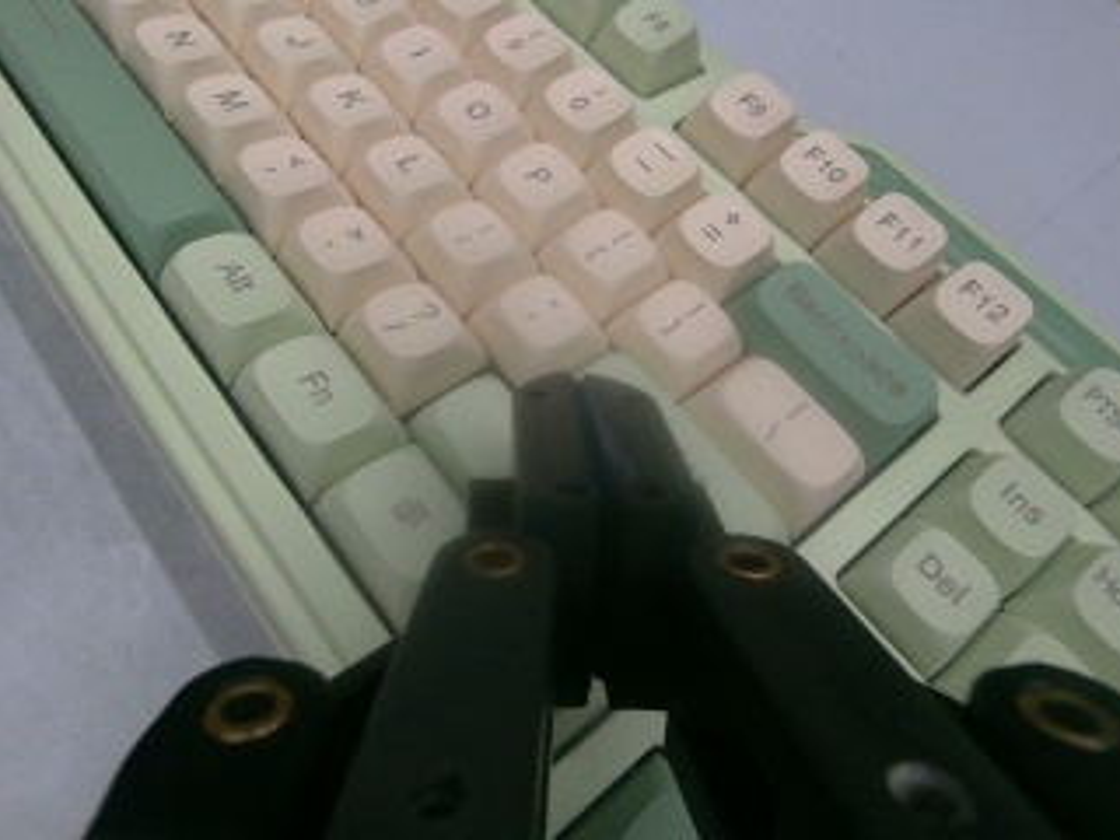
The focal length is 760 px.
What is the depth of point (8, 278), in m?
0.142
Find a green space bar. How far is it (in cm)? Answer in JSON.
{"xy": [155, 197], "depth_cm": 12.2}
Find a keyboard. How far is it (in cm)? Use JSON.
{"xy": [372, 208], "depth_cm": 13.3}
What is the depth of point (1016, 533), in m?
0.113
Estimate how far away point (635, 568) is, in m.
0.077
